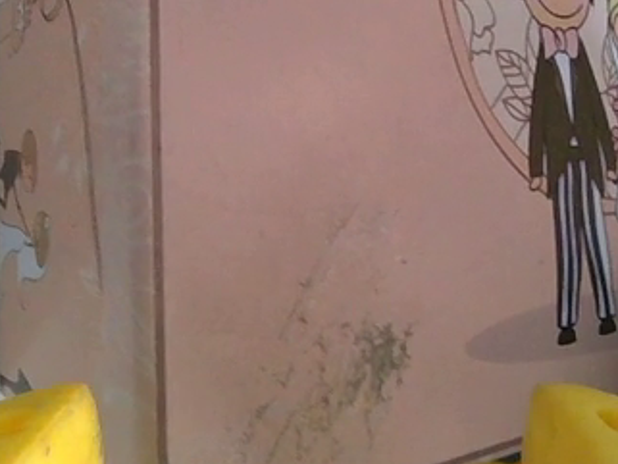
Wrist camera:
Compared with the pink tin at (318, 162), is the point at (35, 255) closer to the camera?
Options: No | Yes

No

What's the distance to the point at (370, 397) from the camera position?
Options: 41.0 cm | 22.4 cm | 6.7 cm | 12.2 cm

12.2 cm

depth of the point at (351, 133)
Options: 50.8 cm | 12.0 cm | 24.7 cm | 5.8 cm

12.0 cm

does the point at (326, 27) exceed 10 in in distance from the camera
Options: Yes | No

No

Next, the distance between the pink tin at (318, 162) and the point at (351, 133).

0.8 cm

